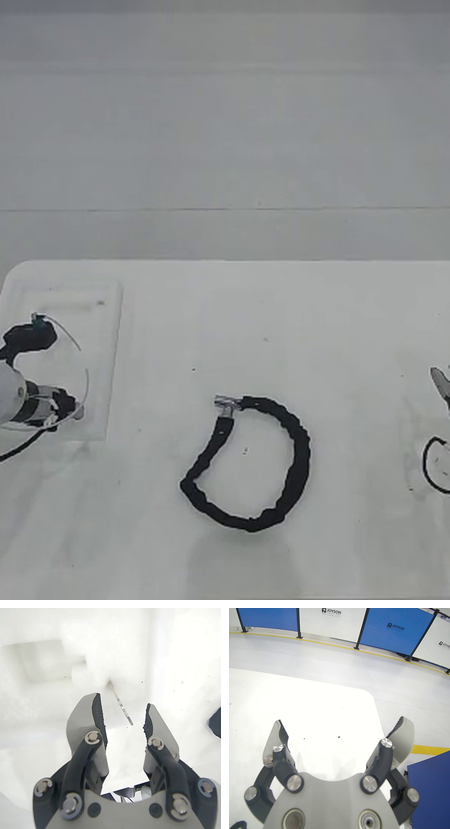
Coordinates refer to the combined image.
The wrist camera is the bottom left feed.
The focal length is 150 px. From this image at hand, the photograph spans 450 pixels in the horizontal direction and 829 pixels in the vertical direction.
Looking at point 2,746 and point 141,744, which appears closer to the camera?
point 2,746

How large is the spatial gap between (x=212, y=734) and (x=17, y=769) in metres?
0.355

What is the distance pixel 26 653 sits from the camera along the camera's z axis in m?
0.139

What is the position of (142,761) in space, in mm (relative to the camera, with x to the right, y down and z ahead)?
(63, 83, 281)

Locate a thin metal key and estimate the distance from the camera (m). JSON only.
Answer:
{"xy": [121, 704], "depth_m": 0.190}

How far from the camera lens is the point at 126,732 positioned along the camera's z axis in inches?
8.85

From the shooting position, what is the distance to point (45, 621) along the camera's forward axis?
12.5 cm

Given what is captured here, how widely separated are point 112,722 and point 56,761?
0.353ft

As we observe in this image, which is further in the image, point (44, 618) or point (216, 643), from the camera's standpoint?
point (216, 643)

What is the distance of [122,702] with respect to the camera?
19.1 centimetres

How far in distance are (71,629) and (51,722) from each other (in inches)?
4.36

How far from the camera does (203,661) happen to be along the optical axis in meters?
0.175

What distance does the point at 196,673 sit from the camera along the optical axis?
0.185 meters

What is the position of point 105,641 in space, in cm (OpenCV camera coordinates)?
(-0.5, -7.9, 14.3)

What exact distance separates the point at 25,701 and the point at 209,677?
0.245m

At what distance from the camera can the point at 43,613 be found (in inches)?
4.78

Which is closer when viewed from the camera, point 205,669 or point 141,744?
point 205,669

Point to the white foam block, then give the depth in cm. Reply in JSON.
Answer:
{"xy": [17, 623], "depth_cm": 12.3}

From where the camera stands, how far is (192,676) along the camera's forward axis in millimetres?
187
